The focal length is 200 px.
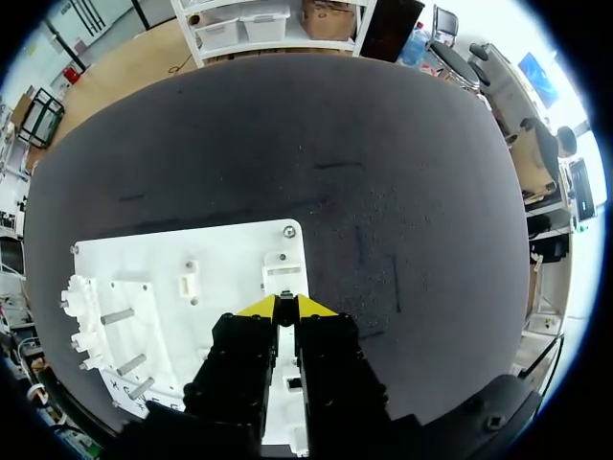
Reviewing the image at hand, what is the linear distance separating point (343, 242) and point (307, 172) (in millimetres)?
68

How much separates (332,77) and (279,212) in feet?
0.590

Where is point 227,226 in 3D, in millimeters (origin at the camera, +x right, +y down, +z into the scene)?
(-54, 2, 156)

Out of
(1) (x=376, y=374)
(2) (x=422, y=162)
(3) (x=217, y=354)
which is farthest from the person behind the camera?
(2) (x=422, y=162)

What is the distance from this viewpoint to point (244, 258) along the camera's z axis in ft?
0.502

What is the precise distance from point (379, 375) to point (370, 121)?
0.266 m

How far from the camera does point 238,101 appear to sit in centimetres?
18.3

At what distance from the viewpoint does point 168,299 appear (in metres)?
0.144

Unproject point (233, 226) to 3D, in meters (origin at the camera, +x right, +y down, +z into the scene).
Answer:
(-0.049, 0.002, 0.156)

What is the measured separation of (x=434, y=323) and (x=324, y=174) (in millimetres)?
194

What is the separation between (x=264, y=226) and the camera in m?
0.157

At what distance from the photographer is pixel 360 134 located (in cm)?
18.3

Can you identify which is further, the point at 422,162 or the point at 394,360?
the point at 422,162

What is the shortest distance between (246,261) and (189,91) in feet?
0.704

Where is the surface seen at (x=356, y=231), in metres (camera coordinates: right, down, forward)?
(0.053, 0.006, 0.169)

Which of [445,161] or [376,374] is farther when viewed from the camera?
[445,161]

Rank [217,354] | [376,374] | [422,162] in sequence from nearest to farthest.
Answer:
[217,354], [376,374], [422,162]

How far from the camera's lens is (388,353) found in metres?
0.153

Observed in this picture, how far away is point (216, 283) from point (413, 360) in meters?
0.213

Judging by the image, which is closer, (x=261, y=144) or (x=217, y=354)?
(x=217, y=354)

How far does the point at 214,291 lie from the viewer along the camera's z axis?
14.8 centimetres

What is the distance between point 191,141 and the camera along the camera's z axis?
0.174 m

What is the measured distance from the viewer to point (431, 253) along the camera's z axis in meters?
0.170
